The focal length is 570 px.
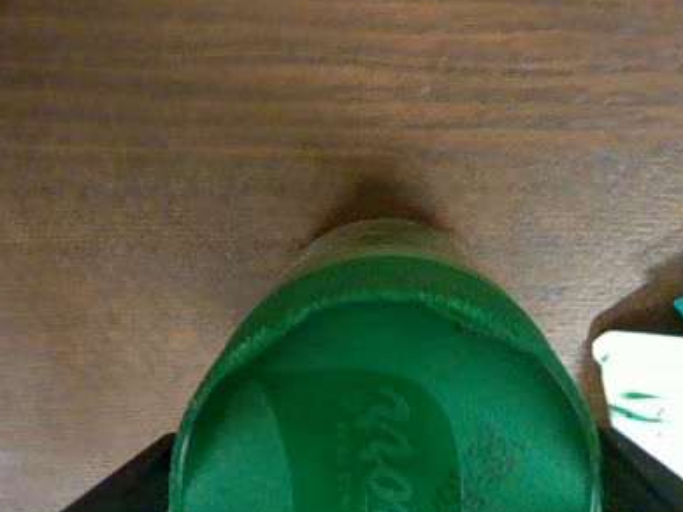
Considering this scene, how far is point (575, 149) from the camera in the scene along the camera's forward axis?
0.16 m

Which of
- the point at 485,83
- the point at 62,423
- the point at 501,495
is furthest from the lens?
the point at 62,423

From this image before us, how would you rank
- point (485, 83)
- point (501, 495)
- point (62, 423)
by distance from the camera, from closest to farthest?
point (501, 495) → point (485, 83) → point (62, 423)

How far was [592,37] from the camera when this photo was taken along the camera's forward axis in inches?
5.97

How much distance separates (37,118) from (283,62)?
0.07 m

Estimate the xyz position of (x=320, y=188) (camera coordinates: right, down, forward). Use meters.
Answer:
(-0.006, -0.019, 0.165)

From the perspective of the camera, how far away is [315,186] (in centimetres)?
16.5

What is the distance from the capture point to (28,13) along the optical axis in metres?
0.16

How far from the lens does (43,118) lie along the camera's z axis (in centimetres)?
16.4

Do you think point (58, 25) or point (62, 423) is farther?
point (62, 423)

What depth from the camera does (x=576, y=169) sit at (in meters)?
0.16

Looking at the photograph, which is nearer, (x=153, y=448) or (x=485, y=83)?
(x=153, y=448)

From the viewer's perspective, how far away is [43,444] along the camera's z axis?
0.19 metres

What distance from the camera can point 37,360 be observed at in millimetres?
180

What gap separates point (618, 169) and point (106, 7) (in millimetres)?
148

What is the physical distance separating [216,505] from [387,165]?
0.10 metres

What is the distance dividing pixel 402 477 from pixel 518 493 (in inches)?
0.72

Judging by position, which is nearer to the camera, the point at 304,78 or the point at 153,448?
the point at 153,448

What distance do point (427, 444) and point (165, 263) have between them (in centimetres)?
10.9

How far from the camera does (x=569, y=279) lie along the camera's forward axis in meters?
0.17

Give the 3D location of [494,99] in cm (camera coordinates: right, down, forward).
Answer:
(4.3, -4.4, 15.7)

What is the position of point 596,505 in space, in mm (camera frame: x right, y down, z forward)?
(38, 37, 81)

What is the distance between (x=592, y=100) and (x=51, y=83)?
149 millimetres
